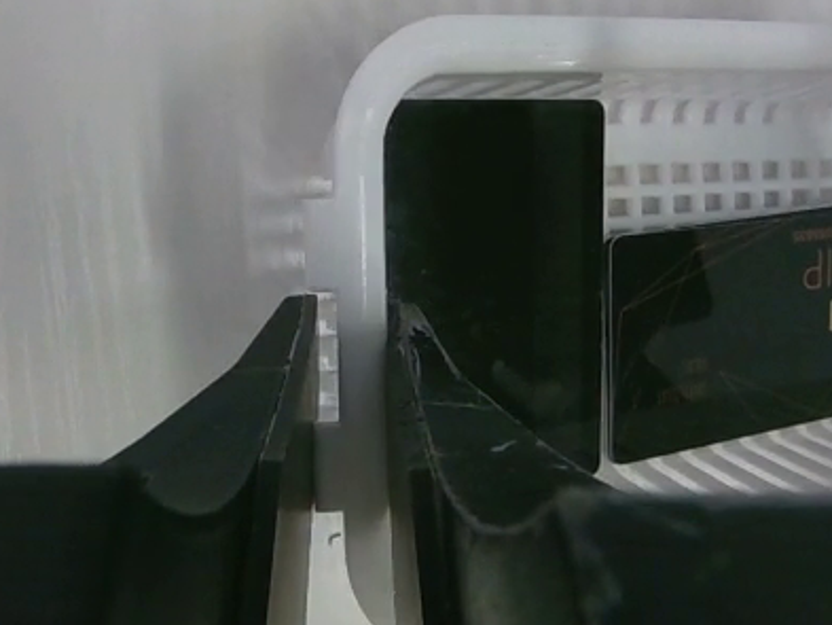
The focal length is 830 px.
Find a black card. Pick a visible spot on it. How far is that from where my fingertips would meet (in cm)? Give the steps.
Where the fingertips would meet: pixel (348, 326), depth ≈ 14.9 cm
Black card: pixel (739, 329), depth ≈ 19.7 cm
Ahead = object depth − fingertip depth = 19.7 − 14.9 = 4.8 cm
Right of the fingertips ≈ 9.4 cm
Down from the fingertips ≈ 0.7 cm
Total distance = √(ahead² + right² + down²) = √(4.8² + 9.4² + 0.7²) = 10.6 cm
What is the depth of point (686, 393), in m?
0.192
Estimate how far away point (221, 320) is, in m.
0.162
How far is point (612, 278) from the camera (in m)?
0.185
